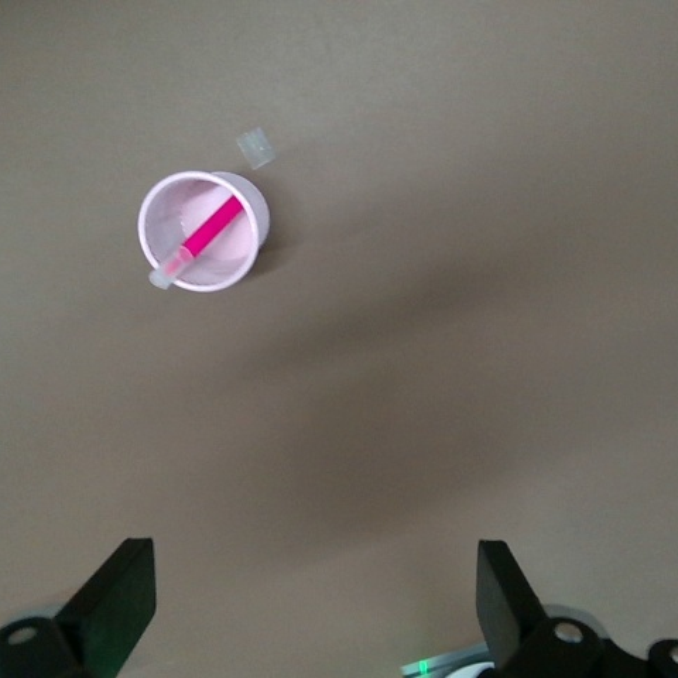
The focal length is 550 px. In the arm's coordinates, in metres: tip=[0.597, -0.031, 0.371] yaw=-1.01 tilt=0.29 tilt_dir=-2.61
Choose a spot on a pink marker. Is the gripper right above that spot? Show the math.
Pink marker: pixel (177, 262)
Going straight down, the gripper lands at: (344, 262)
Gap right in the picture ≈ -0.126 m
Gap up in the picture ≈ 0.025 m
Picture right, in the arm's axes = (cos(yaw), sin(yaw)) = (cos(-1.01), sin(-1.01)) = (0.532, -0.847)
Picture up, in the arm's axes = (-sin(yaw), cos(yaw)) = (0.847, 0.532)
Move = gap right × picture right + gap up × picture up = -0.126 × (0.532, -0.847) + 0.025 × (0.847, 0.532) = (-0.046, 0.120) m
Target = tip + move = (0.597, -0.031) + (-0.046, 0.120) = (0.551, 0.089) m
Length of the move = √((-0.046)² + 0.120²) = 0.129 m
Lined up (within 0.02 m)? 0.129 ≥ 0.02, so no
